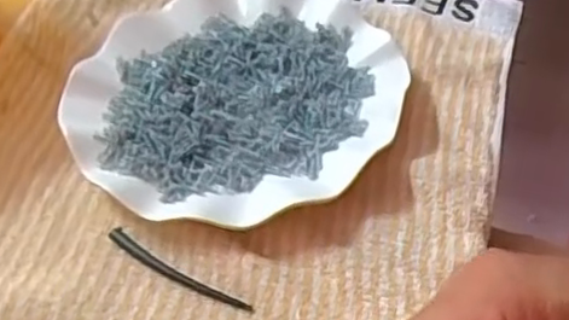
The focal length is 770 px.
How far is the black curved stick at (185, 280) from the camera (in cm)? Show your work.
Edge pixels: (111, 229), (251, 313)
Actual span ~ 8.1 cm
Apparent span = sqrt((251 - 111)**2 + (313 - 229)**2) = 163 px
Depth = focal length * actual span / apparent span = 770 * 8.1 / 163 = 38.3 cm
